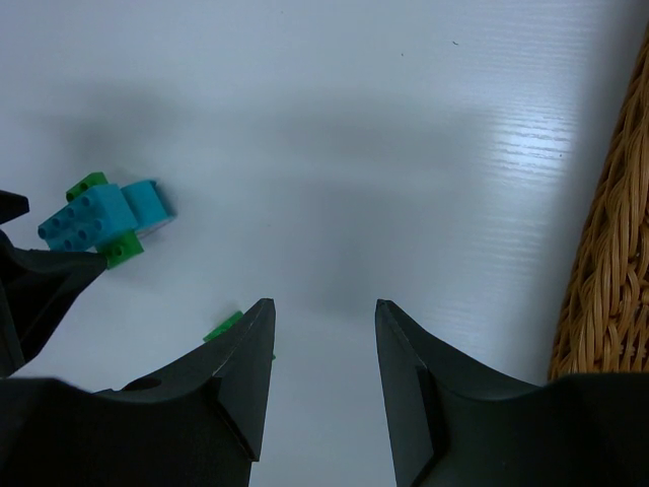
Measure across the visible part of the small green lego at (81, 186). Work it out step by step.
Real size ≈ 3.1 cm
Edges: (66, 194), (104, 175)
Size in the image = √((104 - 66)² + (194 - 175)²) = 42 px
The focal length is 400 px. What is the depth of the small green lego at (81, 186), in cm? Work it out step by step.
Distance = focal length · real size / size in the image = 400 · 3.1 / 42 = 29.5 cm
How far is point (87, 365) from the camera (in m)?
0.388
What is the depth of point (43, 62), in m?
0.318
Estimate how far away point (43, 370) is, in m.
0.412
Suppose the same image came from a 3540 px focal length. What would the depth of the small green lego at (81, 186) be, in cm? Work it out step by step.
Distance = focal length · real size / size in the image = 3540 · 3.1 / 42 = 261.3 cm
